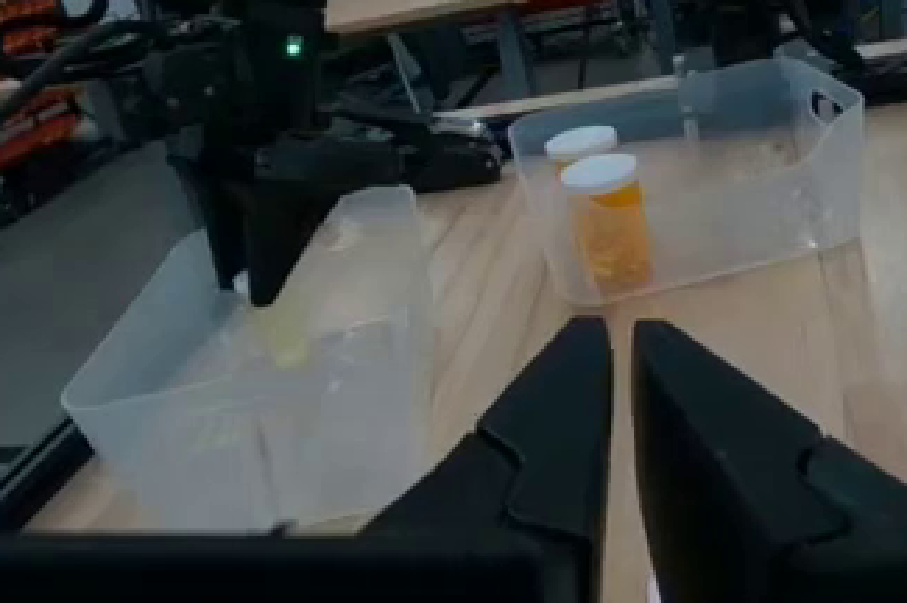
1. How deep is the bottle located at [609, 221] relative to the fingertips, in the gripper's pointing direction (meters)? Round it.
Around 0.38 meters to go.
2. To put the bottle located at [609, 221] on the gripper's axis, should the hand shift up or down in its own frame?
Go down.
